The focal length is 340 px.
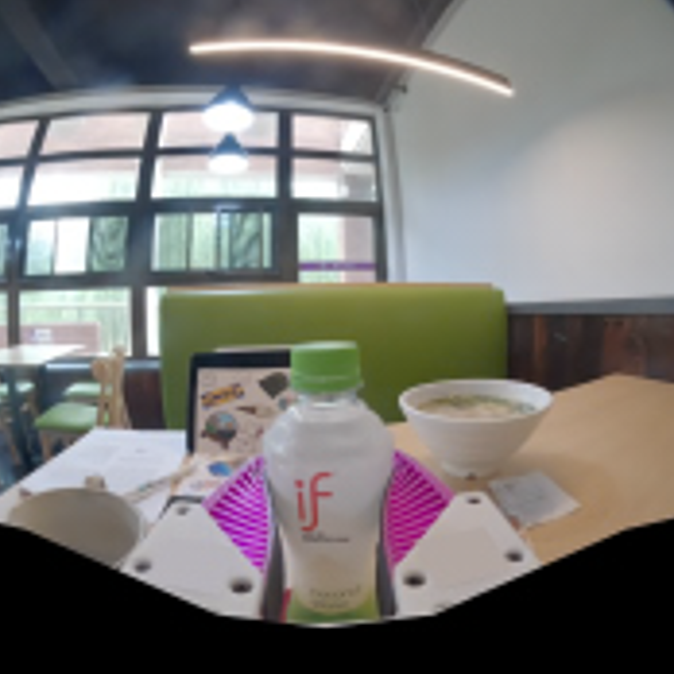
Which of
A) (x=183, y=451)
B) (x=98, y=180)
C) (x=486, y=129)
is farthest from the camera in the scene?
(x=98, y=180)

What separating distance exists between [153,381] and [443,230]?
8.338 ft

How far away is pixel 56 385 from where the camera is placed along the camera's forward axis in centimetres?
208.5

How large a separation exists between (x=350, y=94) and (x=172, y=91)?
1.815m

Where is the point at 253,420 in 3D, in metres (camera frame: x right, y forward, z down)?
(-0.128, 0.506, 0.130)

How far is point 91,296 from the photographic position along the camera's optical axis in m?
2.455

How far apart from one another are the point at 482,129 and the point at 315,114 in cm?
206.3

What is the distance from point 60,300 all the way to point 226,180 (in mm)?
1961

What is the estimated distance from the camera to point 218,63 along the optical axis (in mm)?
2154

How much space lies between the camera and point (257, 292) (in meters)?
1.115

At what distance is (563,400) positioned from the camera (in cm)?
61.5

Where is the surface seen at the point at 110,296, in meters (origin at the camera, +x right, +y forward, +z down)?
(-2.030, 2.535, -0.343)

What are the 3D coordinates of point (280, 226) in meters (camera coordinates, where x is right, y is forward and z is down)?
(-0.512, 2.967, -1.010)

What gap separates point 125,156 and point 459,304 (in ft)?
10.227

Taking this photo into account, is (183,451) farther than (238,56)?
No

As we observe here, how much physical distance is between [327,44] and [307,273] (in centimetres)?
234.2

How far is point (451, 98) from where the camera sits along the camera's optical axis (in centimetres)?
185.5

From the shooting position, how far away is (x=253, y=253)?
2.932m

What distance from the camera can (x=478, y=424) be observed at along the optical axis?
1.002 feet

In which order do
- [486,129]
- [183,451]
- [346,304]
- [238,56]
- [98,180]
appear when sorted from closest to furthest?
[183,451] → [346,304] → [486,129] → [238,56] → [98,180]

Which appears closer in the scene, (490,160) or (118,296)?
(490,160)

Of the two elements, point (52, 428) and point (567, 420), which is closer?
point (567, 420)

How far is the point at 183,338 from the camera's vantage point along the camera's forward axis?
1058 millimetres
